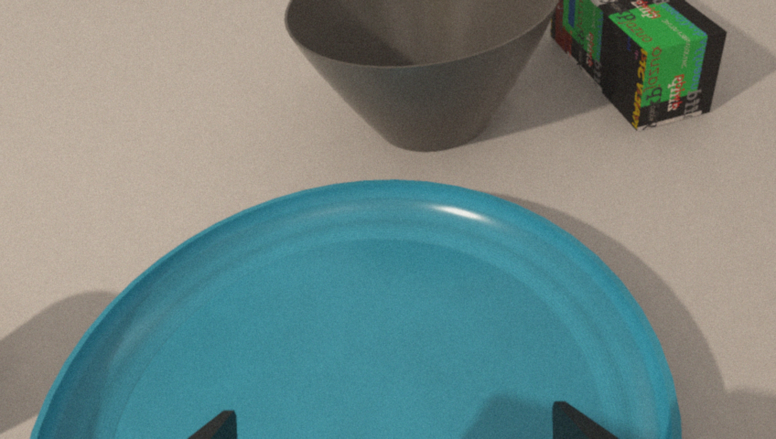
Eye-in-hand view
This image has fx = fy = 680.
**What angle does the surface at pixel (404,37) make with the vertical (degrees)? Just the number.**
27

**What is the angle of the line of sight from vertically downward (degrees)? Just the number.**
47

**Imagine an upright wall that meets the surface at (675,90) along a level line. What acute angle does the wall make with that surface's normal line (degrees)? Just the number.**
90

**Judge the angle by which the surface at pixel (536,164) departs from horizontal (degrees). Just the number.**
0

